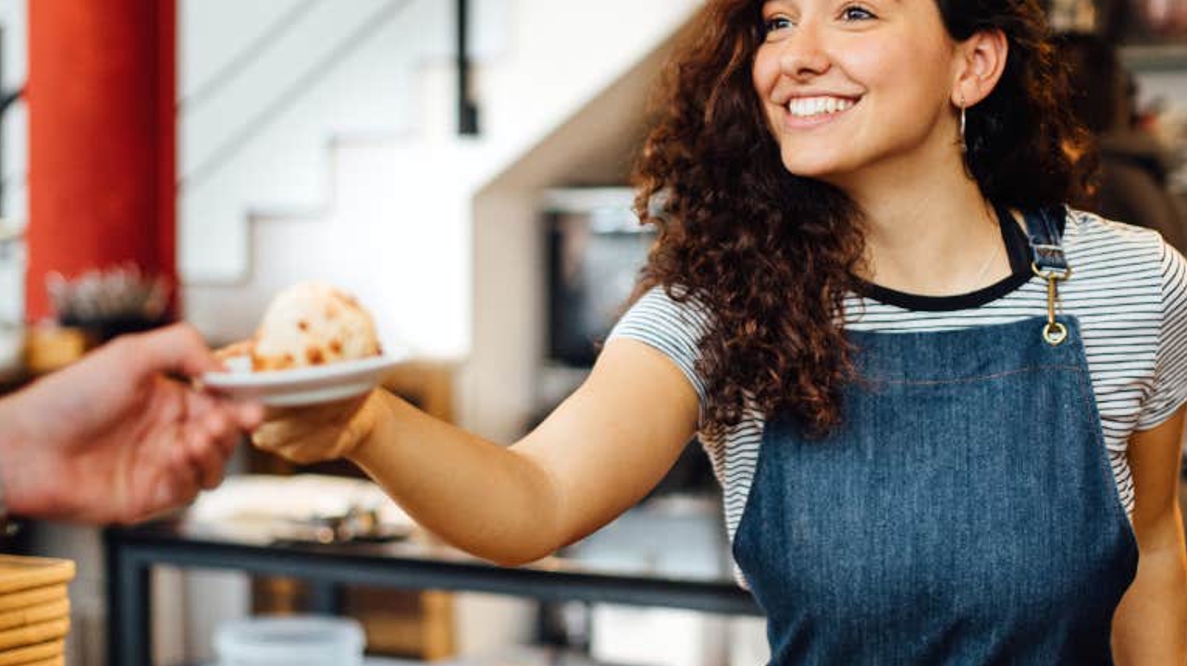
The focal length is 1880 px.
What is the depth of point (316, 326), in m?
1.342
